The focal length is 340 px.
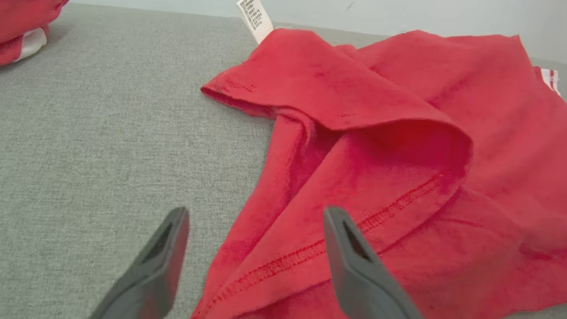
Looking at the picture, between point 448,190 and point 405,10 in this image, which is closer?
point 448,190

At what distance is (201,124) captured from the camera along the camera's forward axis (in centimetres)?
21.8

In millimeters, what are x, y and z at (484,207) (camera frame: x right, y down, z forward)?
(97, 24, 172)

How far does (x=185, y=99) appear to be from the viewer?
9.23 inches

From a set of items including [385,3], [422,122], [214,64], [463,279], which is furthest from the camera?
[385,3]

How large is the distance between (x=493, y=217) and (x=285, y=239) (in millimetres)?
102

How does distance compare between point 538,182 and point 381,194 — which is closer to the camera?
point 381,194

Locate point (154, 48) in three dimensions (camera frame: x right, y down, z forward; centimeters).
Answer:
(-11.0, -9.5, 28.4)

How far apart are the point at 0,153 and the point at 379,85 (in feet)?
0.728

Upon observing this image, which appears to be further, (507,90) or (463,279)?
(507,90)

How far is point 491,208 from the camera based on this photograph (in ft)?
0.561

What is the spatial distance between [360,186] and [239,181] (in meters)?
0.066

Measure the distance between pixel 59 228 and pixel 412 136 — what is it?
0.626ft

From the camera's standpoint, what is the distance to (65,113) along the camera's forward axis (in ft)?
0.662

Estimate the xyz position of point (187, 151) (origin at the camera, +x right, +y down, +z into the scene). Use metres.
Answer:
(-0.058, -0.005, 0.199)

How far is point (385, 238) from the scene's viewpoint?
16.1 cm

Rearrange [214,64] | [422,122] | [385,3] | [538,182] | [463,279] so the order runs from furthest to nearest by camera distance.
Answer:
[385,3] → [214,64] → [538,182] → [422,122] → [463,279]

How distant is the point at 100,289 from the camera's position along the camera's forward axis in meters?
0.139

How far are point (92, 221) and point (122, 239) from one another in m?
0.019

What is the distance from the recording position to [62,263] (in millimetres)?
141

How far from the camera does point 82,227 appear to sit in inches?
6.04

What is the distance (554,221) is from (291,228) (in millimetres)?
147

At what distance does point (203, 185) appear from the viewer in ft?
0.607
